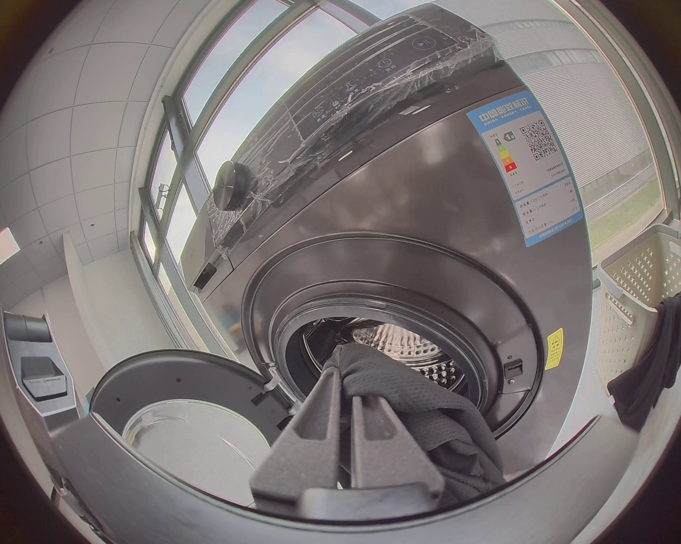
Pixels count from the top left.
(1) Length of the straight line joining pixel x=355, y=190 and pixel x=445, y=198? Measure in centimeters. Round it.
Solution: About 7 centimeters.
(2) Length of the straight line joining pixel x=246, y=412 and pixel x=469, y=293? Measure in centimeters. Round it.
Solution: About 40 centimeters.
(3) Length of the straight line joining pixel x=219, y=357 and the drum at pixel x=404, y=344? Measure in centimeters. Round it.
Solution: About 49 centimeters.
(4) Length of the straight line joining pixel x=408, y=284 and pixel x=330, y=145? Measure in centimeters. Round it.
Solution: About 14 centimeters.
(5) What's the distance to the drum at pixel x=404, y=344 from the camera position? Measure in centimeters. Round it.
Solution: Somewhere near 53 centimeters.
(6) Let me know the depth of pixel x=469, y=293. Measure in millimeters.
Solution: Roughly 142 millimeters.
